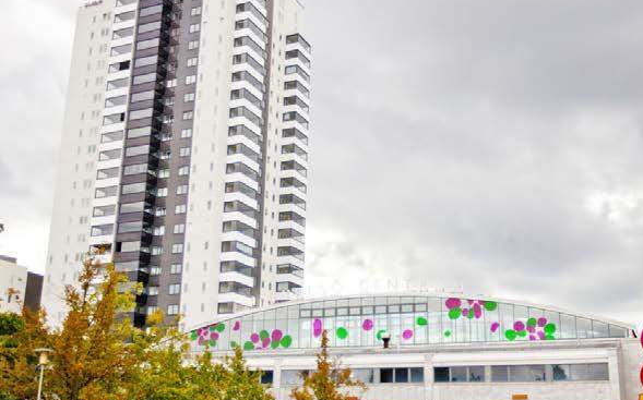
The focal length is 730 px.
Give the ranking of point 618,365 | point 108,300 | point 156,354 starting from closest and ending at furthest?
point 108,300 → point 156,354 → point 618,365

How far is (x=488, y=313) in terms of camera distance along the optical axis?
56827 mm

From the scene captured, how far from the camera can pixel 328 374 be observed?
4768 centimetres

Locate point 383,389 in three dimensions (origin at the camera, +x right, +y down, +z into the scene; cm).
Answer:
(470, 1433, 5427)

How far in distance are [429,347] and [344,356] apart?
22.8 feet

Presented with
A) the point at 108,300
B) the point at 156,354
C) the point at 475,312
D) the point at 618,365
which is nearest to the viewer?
the point at 108,300

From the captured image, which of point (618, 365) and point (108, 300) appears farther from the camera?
point (618, 365)

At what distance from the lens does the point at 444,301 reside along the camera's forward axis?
58.6 metres

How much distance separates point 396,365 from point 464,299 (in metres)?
8.10

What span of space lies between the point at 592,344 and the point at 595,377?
2299 millimetres

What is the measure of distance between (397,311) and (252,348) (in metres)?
13.5

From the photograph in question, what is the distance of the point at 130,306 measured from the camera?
30092mm

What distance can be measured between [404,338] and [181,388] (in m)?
28.0

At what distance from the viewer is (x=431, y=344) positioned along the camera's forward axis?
54.7m

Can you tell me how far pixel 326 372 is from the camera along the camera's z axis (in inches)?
1801

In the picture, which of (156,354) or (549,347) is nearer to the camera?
(156,354)

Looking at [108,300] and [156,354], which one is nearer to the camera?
[108,300]

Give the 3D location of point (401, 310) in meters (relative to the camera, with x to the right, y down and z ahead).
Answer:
(6.70, 9.29, 60.66)

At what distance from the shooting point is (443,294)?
194ft

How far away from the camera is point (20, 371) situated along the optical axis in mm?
24275

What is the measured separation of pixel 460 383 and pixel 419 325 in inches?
331

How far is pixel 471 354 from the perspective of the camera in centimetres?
5192

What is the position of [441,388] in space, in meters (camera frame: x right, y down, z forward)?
(8.74, 13.77, 52.28)
